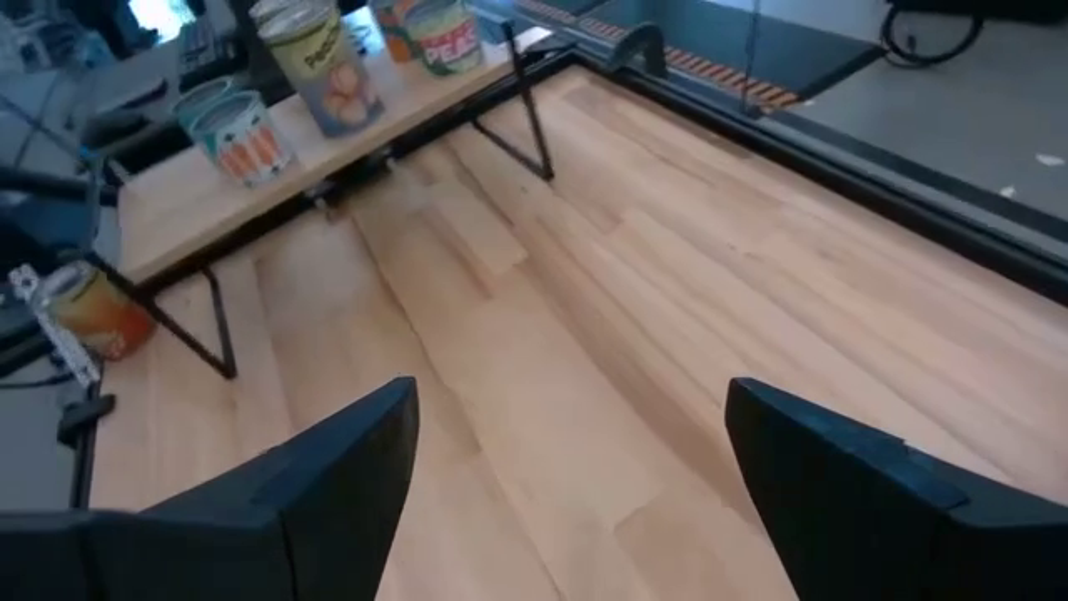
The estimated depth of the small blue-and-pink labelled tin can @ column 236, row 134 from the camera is 17.9 inches.
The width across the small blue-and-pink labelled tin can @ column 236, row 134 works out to 2.4 inches.
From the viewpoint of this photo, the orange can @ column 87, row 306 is 22.5 inches away.
